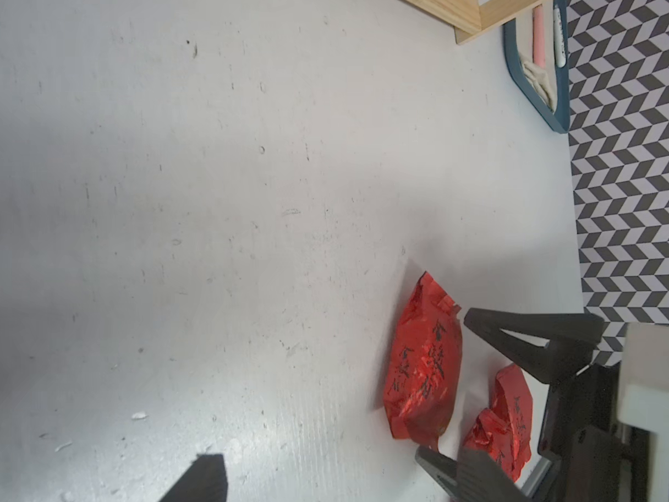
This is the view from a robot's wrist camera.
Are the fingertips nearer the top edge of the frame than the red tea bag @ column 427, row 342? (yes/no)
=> no
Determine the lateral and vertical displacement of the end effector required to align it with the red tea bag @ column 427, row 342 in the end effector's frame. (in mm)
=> 64mm right and 64mm down
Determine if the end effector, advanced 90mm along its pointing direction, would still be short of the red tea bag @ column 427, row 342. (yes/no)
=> yes
